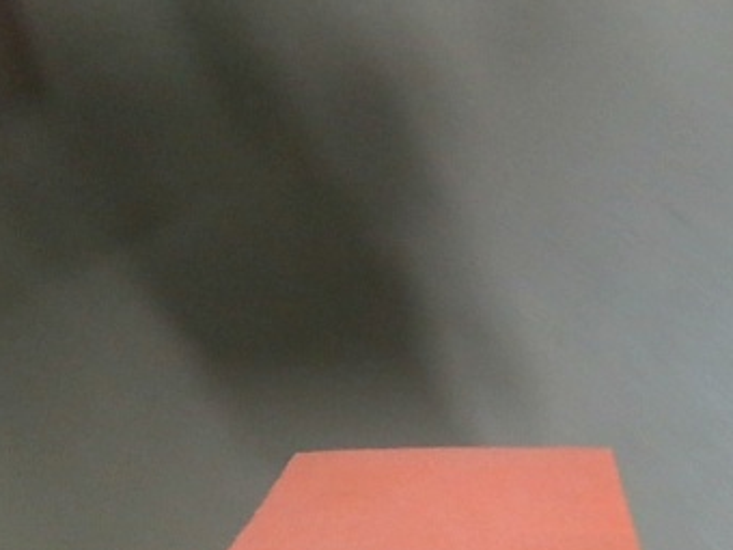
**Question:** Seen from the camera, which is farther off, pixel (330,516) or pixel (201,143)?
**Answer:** pixel (201,143)

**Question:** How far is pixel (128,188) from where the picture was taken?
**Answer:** approximately 29.2 cm

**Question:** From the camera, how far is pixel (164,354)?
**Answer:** approximately 29.4 cm

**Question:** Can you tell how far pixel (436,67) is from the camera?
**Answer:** approximately 27.0 cm

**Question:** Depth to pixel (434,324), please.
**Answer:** approximately 27.6 cm

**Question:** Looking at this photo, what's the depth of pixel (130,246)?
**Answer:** approximately 29.3 cm

